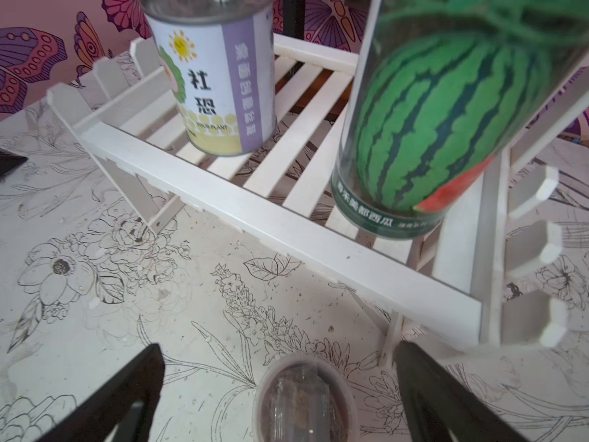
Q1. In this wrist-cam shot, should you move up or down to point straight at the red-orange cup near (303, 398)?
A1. down

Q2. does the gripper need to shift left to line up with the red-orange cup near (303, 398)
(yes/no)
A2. no

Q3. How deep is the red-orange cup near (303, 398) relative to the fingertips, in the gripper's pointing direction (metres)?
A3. 0.037

